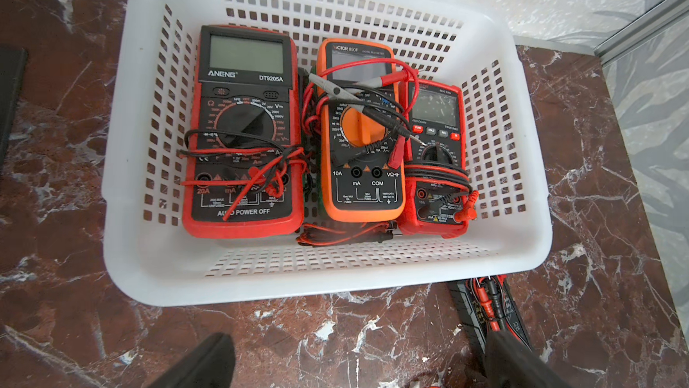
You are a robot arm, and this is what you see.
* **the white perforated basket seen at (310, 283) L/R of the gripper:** Left
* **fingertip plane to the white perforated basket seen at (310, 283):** 7 cm
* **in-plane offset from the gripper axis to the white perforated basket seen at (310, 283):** Left: 3 cm; down: 4 cm
